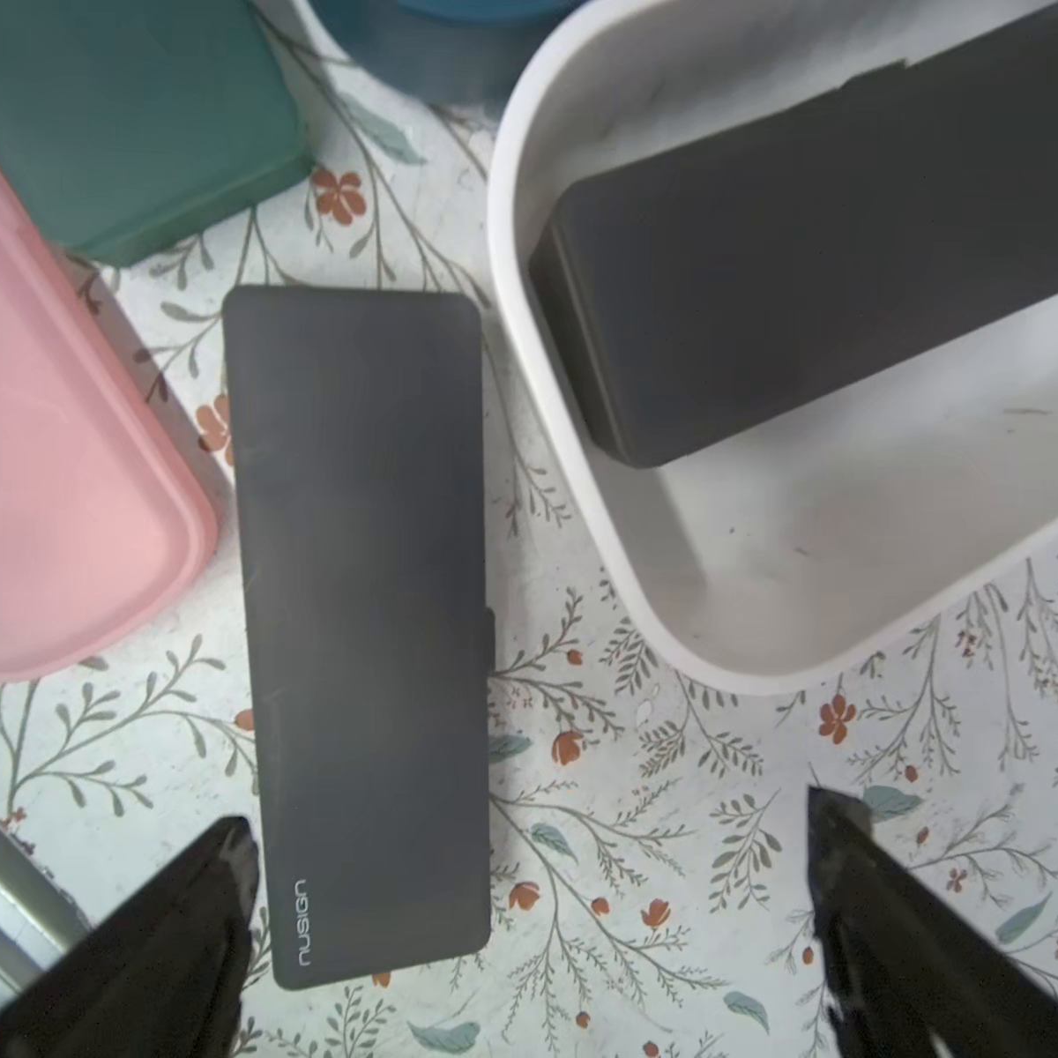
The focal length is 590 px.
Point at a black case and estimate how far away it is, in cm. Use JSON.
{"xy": [764, 262], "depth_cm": 16.4}
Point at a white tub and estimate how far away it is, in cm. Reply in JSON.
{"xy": [788, 545], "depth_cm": 22.3}
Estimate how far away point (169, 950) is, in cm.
7.6
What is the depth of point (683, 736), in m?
0.232
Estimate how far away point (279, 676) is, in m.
0.168
